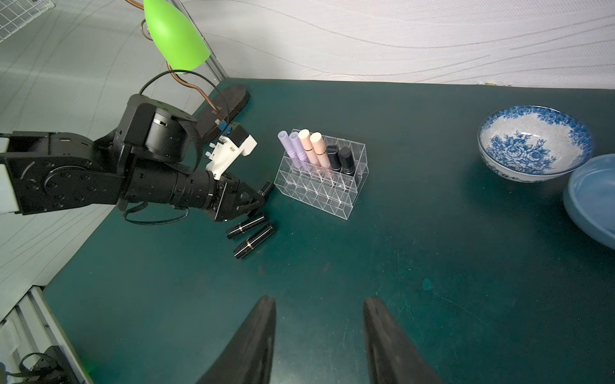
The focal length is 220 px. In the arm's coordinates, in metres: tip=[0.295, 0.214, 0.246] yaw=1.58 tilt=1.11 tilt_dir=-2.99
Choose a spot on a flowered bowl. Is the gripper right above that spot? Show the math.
Flowered bowl: at (536, 142)
Where the gripper would land: (365, 340)
Offset right in the image ≈ 0.274 m
Offset up in the image ≈ 0.220 m
Image right, in the arm's axes = (cos(yaw), sin(yaw)) = (cos(1.58), sin(1.58)) = (-0.009, 1.000)
Image up, in the arm's axes = (-sin(yaw), cos(yaw)) = (-1.000, -0.009)
Move = offset right * image right + offset up * image up = 0.274 * (-0.009, 1.000) + 0.220 * (-1.000, -0.009) = (-0.222, 0.272) m
New position = tip + move = (0.295, 0.214) + (-0.222, 0.272) = (0.073, 0.486) m
Distance to move = sqrt((-0.222)^2 + 0.272^2) = 0.351 m
Lined up (within 0.02 m)? 0.351 >= 0.02, so no
